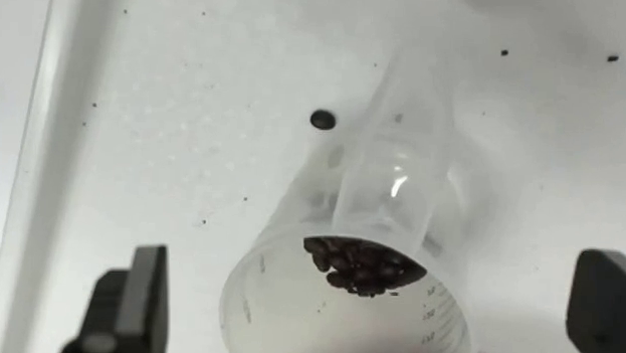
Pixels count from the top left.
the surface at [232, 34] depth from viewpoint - 29.0 centimetres
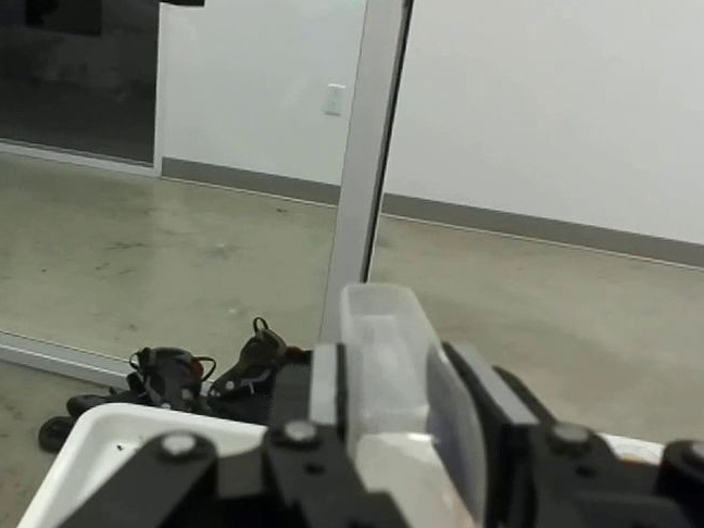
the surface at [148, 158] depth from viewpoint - 327.0 centimetres
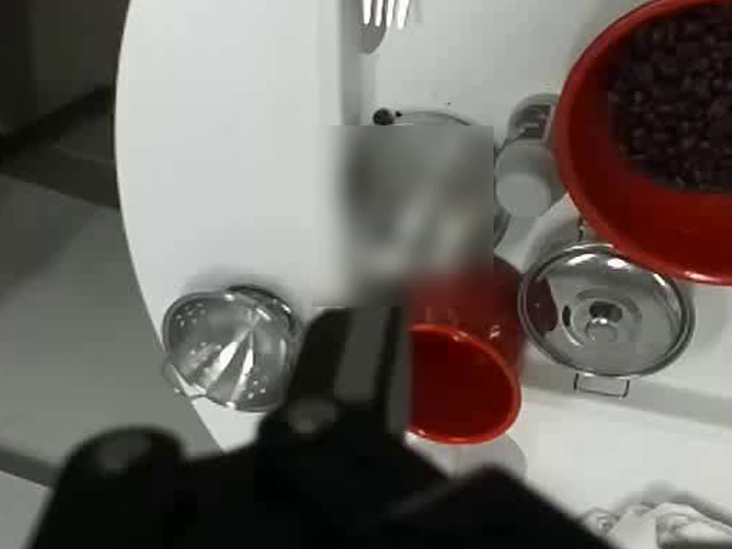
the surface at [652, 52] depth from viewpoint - 49.8 centimetres
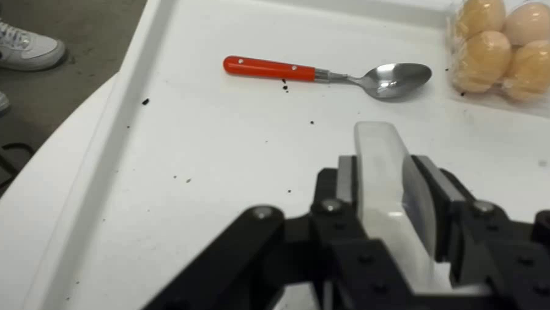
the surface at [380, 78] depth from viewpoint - 42.6 centimetres
